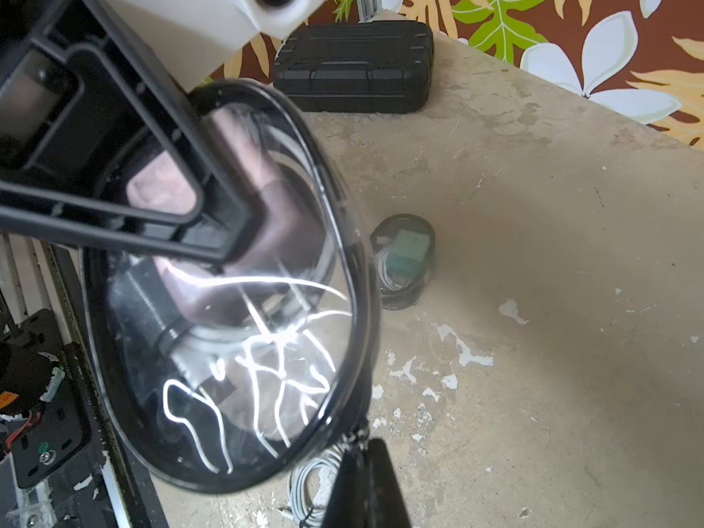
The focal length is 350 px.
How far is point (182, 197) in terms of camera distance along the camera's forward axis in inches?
3.66

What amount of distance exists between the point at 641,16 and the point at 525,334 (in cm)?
39.1

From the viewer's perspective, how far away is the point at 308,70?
0.532m

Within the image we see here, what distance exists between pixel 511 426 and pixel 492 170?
0.298 metres

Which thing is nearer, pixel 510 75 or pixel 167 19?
pixel 167 19

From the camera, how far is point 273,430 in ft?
0.289

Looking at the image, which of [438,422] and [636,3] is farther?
[636,3]

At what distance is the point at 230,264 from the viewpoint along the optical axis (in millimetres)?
88

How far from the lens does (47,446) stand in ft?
1.253

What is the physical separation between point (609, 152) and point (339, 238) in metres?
0.511

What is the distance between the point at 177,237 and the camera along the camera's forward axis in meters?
0.090

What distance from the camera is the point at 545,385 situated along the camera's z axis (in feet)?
1.083

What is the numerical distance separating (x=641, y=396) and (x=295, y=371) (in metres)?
0.366

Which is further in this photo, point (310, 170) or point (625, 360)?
point (625, 360)

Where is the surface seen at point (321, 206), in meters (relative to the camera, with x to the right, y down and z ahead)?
(-0.008, -0.014, 0.091)

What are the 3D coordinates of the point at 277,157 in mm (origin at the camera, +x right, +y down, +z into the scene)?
(-20, -26, 94)

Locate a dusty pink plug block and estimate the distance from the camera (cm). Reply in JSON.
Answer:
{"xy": [280, 220], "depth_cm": 8.9}

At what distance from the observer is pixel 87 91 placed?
9.7 cm

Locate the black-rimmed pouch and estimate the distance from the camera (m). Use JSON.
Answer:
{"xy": [242, 338], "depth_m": 0.093}
